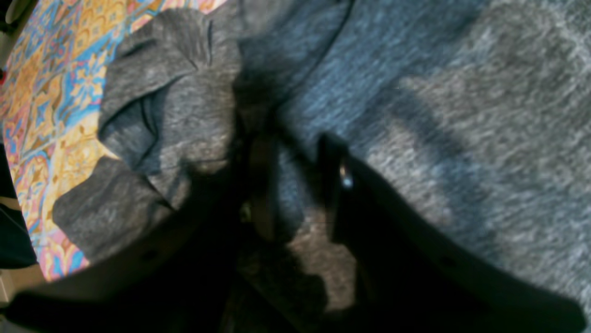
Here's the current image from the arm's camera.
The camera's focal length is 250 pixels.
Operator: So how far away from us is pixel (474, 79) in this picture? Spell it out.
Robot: nine centimetres
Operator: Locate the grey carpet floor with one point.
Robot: not in this picture
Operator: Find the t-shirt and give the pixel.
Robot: (461, 115)
